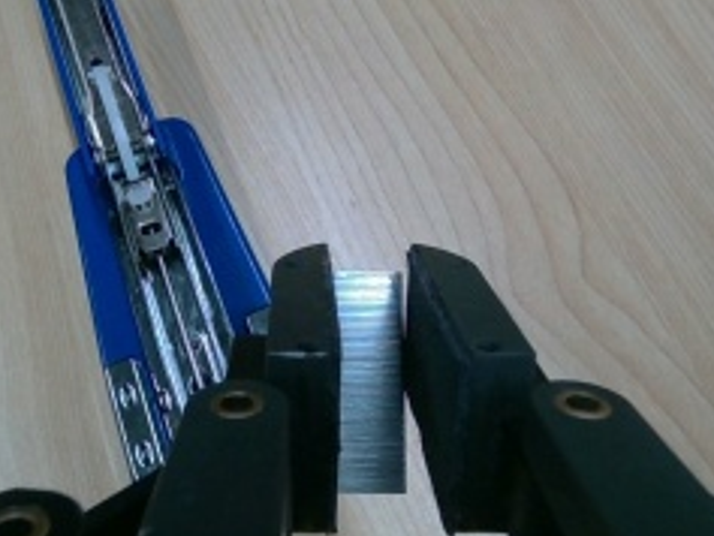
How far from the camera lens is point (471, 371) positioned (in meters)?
0.07

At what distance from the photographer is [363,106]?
0.816 ft

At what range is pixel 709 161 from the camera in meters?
0.24

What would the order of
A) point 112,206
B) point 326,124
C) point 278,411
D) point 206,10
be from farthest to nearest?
point 206,10
point 326,124
point 112,206
point 278,411

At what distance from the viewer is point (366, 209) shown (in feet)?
0.76

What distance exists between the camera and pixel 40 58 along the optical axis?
10.07 inches

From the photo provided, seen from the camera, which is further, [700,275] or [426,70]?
[426,70]

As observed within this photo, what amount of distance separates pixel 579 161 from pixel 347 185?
84 mm

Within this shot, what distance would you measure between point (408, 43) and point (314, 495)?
22.0 cm

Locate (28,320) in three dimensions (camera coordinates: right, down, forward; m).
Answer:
(-0.108, 0.017, 0.208)

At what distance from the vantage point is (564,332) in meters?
0.21

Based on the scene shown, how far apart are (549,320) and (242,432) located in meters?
0.17

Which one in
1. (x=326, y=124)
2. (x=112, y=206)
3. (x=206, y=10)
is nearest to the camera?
(x=112, y=206)

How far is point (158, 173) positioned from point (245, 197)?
3.8 cm

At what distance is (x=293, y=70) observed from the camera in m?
0.26

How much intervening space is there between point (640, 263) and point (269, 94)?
146 mm

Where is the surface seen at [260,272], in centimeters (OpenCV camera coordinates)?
(-3.1, 0.1, 20.7)

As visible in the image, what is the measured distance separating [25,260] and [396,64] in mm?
156

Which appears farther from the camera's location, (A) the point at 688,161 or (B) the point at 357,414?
(A) the point at 688,161

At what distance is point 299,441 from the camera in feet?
0.25

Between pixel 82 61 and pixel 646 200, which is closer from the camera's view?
pixel 82 61

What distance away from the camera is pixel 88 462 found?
19.0 cm

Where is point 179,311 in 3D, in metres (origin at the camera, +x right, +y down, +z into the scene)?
(-0.050, 0.012, 0.183)
